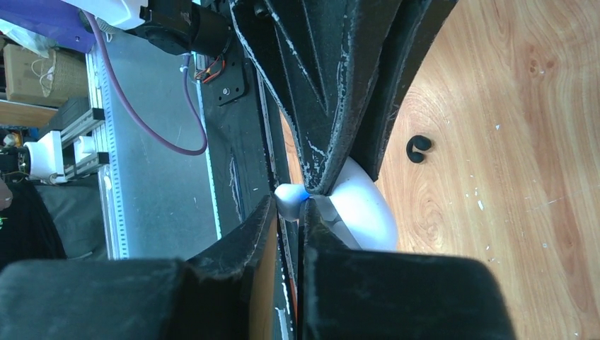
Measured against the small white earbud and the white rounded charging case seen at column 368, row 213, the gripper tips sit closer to the small white earbud.
